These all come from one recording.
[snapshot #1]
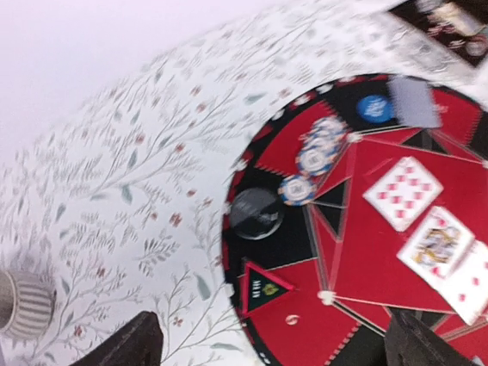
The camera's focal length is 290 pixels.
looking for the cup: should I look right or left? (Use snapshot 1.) Left
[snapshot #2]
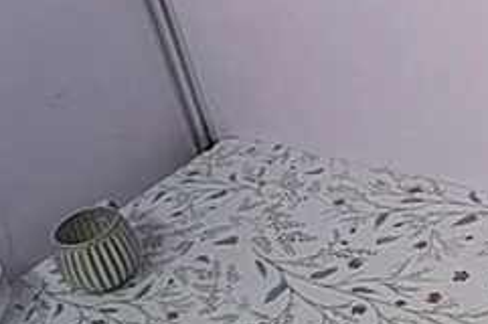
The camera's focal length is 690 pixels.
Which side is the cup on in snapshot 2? Left
